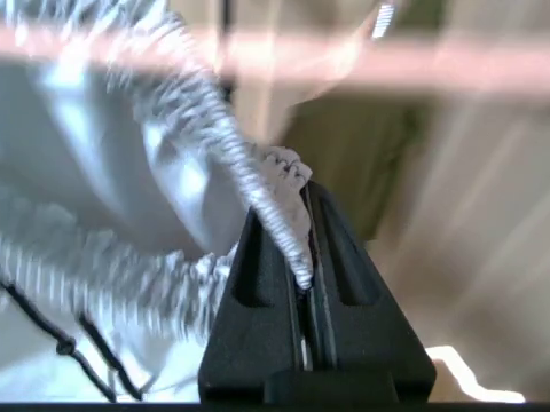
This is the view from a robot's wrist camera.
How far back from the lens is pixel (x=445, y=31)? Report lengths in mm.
It's 563 mm away.
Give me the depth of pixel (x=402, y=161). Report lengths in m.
About 0.77 m from the camera.
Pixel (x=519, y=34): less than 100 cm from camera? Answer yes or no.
Yes.
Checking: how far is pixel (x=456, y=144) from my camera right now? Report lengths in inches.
Depth: 27 in.
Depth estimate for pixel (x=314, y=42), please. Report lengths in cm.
It's roughly 69 cm from the lens.
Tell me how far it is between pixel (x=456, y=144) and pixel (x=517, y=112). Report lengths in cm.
Around 11 cm.
